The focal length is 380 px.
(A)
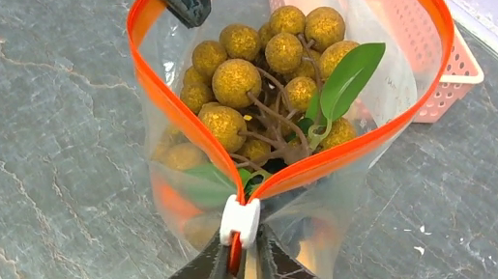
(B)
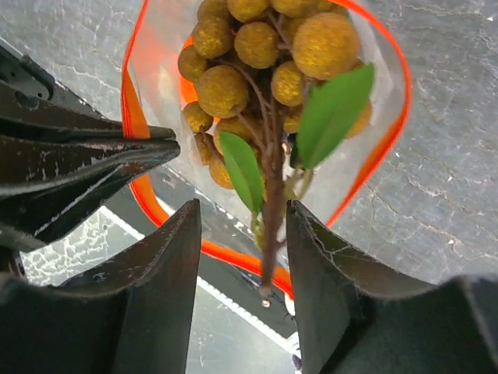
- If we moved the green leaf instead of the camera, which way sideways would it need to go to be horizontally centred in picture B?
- left
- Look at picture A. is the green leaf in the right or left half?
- right
